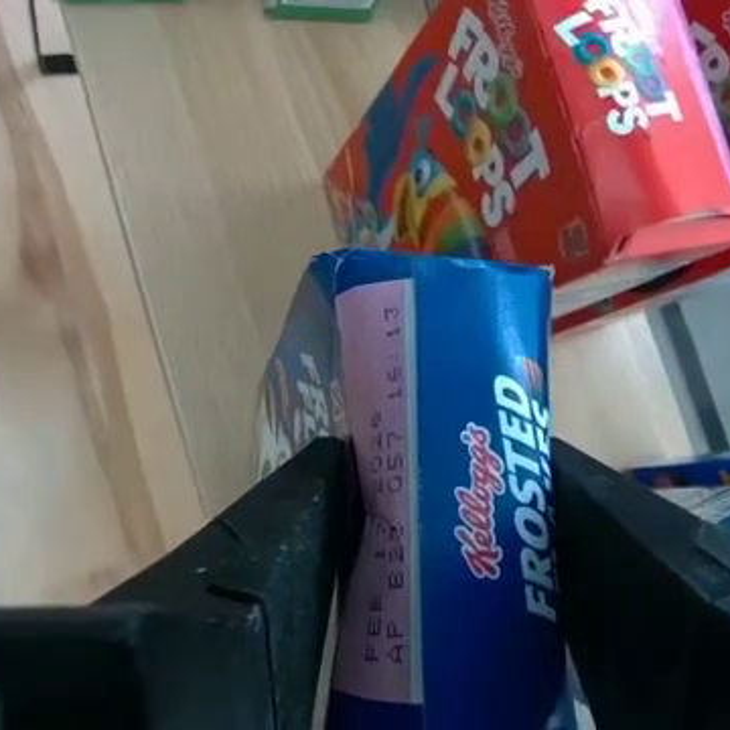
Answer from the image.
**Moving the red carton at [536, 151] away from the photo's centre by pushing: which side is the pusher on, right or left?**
Left

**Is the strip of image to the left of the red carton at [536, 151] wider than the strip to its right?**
Yes

